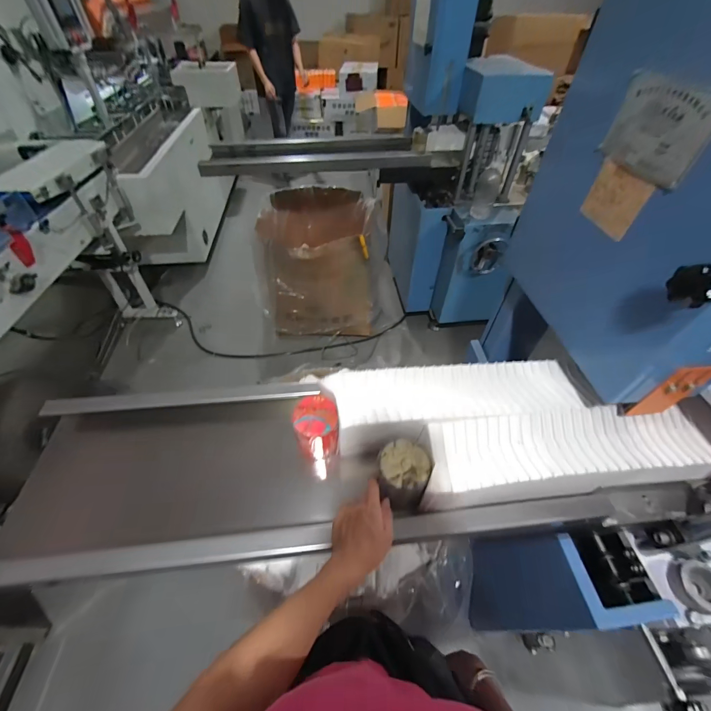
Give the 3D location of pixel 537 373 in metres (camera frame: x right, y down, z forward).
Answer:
(0.349, 0.034, 0.622)

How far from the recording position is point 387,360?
1918 mm

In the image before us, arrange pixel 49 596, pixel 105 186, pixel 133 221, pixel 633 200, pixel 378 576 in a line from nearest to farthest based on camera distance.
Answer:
1. pixel 633 200
2. pixel 378 576
3. pixel 49 596
4. pixel 105 186
5. pixel 133 221

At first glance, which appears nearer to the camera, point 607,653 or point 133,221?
point 607,653

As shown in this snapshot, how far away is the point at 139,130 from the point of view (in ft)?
6.66

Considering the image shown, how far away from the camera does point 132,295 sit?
6.332 feet

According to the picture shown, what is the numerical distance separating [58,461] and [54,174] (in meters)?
1.30

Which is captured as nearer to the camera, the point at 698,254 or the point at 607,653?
the point at 698,254

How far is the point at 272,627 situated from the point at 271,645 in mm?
16

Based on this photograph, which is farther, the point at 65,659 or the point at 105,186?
the point at 105,186

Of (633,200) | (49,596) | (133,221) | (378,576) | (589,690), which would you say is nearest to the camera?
(633,200)

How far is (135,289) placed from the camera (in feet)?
6.14

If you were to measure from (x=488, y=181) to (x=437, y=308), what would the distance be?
0.71 meters

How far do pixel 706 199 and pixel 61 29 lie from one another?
2697mm

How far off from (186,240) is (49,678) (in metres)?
2.25

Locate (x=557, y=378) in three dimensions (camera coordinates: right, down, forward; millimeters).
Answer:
(382, 43, 612)

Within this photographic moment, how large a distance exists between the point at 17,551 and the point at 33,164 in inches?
58.17

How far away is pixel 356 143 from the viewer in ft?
5.45

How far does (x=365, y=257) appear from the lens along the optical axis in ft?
5.21

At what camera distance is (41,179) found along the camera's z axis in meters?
1.27

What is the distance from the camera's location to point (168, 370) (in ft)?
5.90

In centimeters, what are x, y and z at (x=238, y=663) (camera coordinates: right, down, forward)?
(-11.6, 30.5, 32.1)

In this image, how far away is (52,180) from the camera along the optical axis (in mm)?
1287
